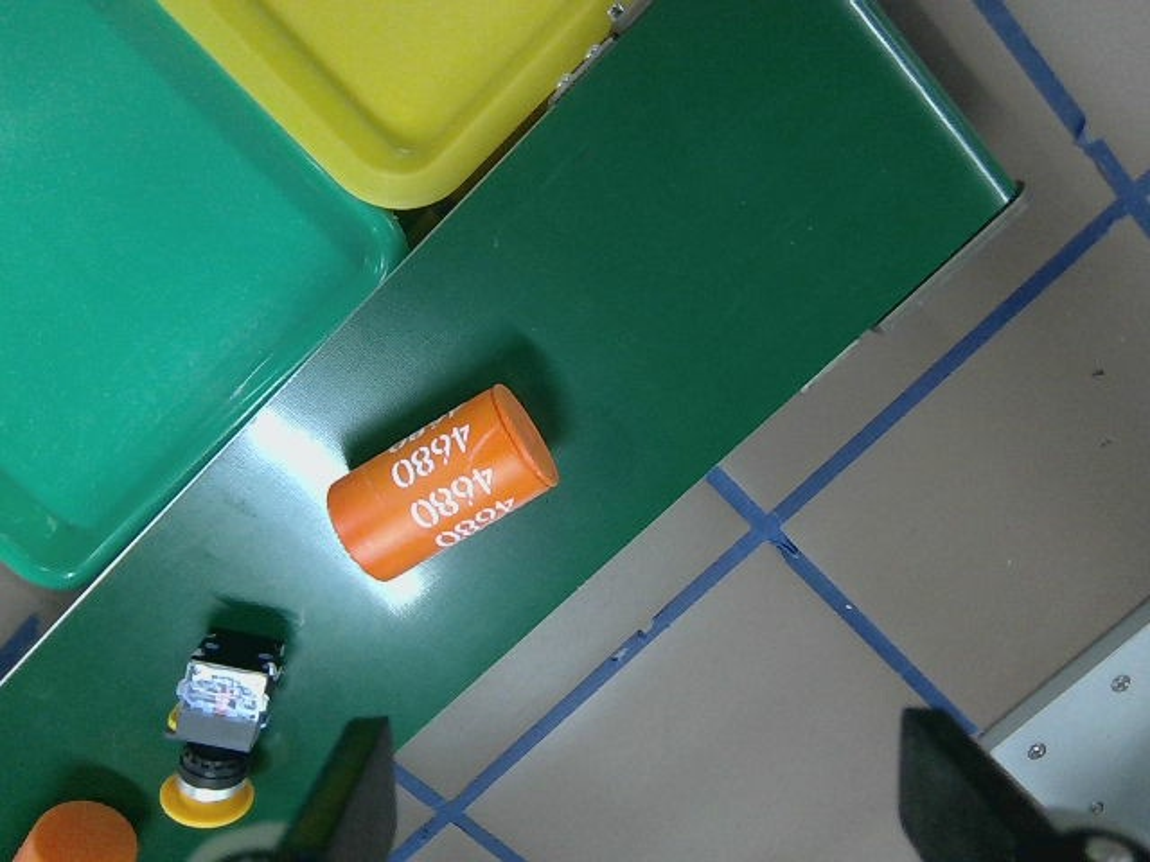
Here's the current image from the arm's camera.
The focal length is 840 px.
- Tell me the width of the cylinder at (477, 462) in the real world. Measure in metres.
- 0.047 m
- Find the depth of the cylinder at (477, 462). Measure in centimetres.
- 31.9 cm
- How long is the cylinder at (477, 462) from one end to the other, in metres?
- 0.089 m
